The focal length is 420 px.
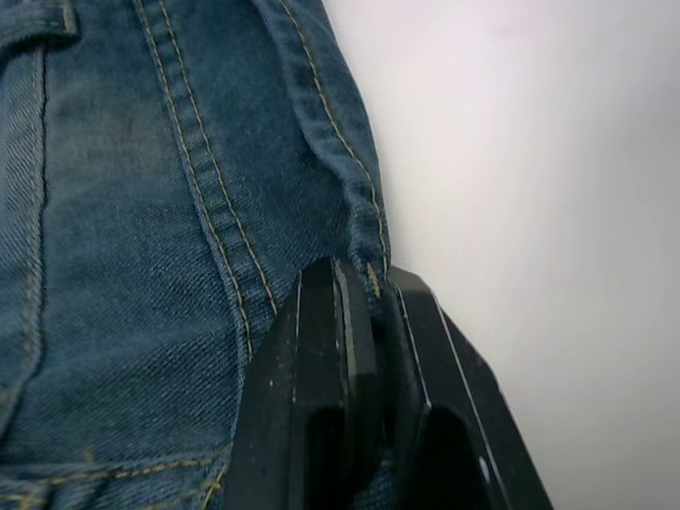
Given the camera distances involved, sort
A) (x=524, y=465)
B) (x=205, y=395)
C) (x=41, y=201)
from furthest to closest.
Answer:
1. (x=41, y=201)
2. (x=205, y=395)
3. (x=524, y=465)

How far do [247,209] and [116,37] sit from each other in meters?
0.10

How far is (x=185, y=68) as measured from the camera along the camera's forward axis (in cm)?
14.1

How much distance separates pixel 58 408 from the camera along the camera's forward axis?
0.09m

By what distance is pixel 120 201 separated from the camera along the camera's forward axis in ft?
0.39

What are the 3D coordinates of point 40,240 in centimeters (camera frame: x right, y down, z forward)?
(-8.3, -0.4, 11.4)

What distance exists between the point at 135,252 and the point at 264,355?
0.203ft

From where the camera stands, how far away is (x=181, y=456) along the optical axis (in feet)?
0.28

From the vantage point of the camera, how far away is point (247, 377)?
0.06m

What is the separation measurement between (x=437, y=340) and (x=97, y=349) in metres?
0.08

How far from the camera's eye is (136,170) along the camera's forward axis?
0.406ft

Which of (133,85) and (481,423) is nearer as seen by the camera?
(481,423)

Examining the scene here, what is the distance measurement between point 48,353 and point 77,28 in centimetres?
12.5

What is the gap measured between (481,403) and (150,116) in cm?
13.0

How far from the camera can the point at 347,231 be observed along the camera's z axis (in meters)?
0.10

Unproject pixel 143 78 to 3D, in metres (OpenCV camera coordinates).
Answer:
(-0.068, -0.061, 0.144)

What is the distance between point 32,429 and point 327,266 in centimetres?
7.5

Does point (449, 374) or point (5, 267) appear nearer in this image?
point (449, 374)

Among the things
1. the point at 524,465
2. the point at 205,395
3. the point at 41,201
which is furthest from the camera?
the point at 41,201

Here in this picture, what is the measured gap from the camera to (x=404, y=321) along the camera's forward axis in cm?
6.8

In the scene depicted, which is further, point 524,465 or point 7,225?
point 7,225

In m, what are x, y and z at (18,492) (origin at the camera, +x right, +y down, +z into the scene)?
(-0.066, 0.049, 0.085)

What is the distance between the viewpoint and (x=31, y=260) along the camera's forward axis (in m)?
0.11
